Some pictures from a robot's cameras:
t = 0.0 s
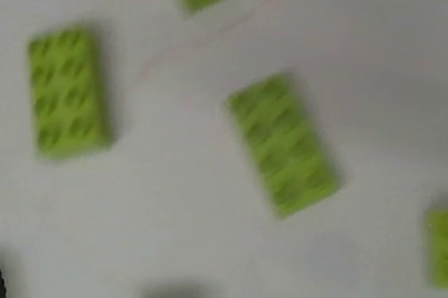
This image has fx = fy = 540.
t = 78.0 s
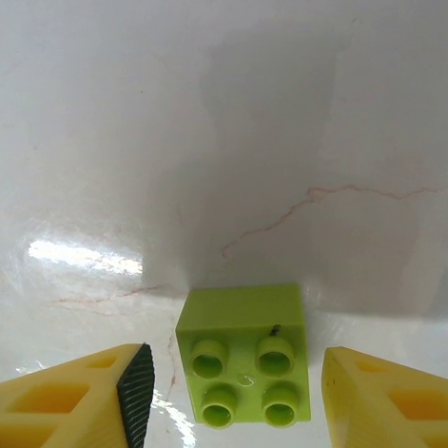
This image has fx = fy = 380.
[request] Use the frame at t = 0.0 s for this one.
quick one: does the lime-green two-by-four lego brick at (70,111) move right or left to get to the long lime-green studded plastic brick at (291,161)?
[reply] right
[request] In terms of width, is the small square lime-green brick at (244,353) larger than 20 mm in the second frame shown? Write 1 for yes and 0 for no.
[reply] 1
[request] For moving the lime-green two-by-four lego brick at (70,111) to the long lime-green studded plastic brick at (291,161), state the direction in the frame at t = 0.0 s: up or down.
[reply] down
